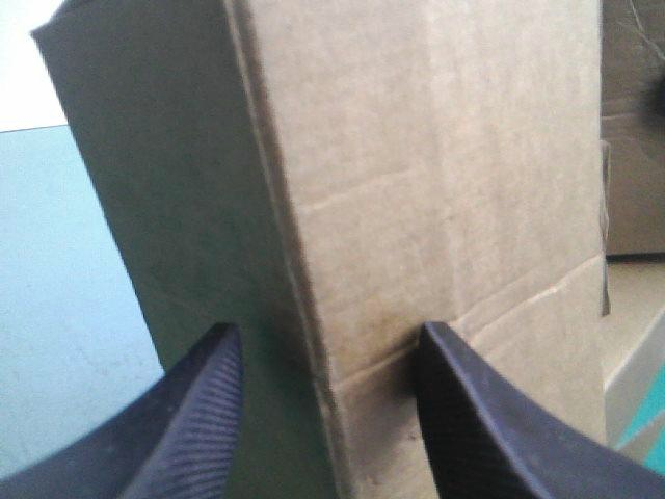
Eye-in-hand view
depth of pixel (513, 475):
0.06 m
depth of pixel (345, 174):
0.10 m
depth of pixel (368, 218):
0.11 m
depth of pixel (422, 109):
0.11 m
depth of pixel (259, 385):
0.13 m
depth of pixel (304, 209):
0.10 m
